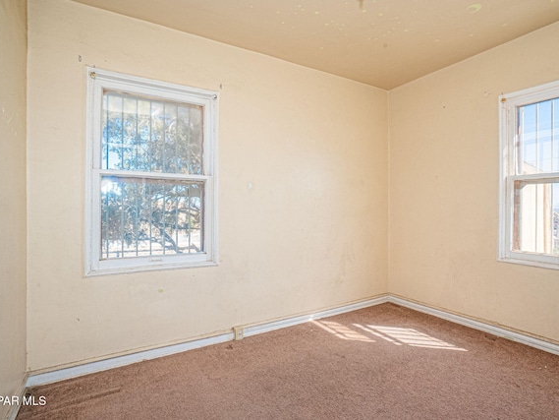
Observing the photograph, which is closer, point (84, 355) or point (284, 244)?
point (84, 355)

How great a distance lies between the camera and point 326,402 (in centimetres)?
196

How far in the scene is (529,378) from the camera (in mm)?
2154

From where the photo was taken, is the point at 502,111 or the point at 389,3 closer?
the point at 389,3

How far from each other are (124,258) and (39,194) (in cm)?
71

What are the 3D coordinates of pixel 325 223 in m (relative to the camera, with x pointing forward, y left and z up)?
(3.47, -0.51, -0.15)

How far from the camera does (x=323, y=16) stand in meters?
2.40

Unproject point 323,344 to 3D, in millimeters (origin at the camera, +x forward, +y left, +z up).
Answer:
(2770, -389, -1176)

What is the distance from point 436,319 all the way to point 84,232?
335 cm

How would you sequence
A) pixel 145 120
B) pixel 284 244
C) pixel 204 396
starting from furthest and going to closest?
pixel 284 244 > pixel 145 120 > pixel 204 396

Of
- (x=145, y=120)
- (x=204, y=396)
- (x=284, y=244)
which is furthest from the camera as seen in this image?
(x=284, y=244)

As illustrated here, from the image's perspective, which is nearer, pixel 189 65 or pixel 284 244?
pixel 189 65

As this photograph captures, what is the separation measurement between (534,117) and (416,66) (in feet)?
3.90

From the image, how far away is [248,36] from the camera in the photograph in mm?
2720

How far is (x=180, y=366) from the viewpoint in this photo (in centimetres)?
243

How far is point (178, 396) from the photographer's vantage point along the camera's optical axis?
6.73ft

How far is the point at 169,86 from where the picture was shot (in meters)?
2.62

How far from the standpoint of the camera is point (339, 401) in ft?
6.43

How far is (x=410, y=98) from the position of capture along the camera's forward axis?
3655 mm

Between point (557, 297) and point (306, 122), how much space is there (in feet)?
8.75

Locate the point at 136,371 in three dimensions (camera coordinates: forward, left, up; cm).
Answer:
(236, 104, -117)

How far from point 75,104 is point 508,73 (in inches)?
139

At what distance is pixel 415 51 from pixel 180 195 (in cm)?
250
